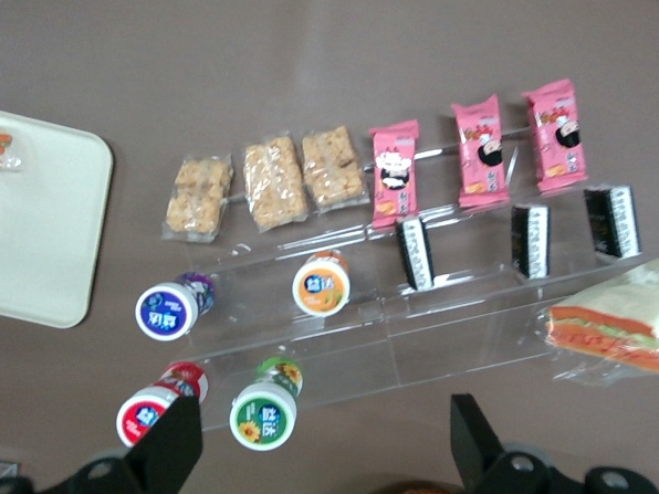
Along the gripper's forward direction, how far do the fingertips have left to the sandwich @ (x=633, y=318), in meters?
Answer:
0.191
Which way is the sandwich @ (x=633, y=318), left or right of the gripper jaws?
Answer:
right
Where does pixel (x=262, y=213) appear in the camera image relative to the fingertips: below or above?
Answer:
above
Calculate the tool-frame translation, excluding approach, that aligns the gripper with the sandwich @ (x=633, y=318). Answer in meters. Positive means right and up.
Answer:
0.235, -0.025
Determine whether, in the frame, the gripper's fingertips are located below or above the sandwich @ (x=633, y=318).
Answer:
below
